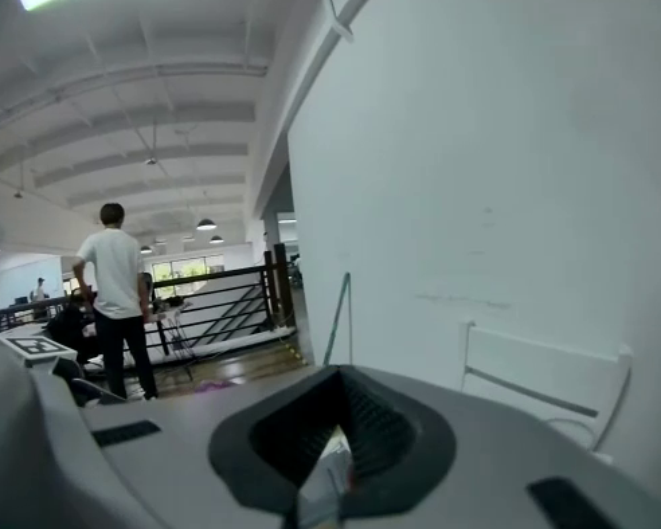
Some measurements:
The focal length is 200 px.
Quick one: the spot at pixel [298, 133] nearer the lens than the spot at pixel [466, 292]?
Answer: nope
How far apart are the spot at pixel [218, 305] and the spot at pixel [278, 334] in real space, point to point, in meters?
Answer: 0.91 meters
Work out how far the spot at pixel [320, 364] is from the camera's viewpoint. (in meters)
Answer: 1.48 meters
Estimate how far from the lens the spot at pixel [173, 300] is. (in meters)
Answer: 1.78 meters
Tell me the distance from the viewpoint to the spot at pixel [456, 371]. (in meters)
Answer: 0.45 meters
